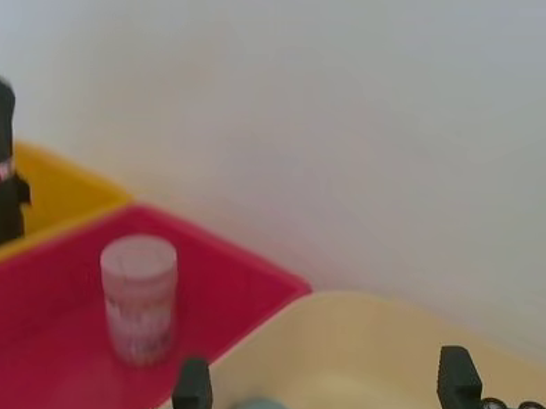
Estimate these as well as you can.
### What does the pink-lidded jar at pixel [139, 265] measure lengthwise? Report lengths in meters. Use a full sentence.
At its longest, the pink-lidded jar at pixel [139, 265] measures roughly 0.090 m.

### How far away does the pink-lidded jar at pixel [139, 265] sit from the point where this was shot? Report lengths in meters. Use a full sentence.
The image puts the pink-lidded jar at pixel [139, 265] at a depth of 0.352 m.

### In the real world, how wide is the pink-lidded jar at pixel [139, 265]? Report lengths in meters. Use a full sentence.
The physical width of the pink-lidded jar at pixel [139, 265] comes out to 0.043 m.

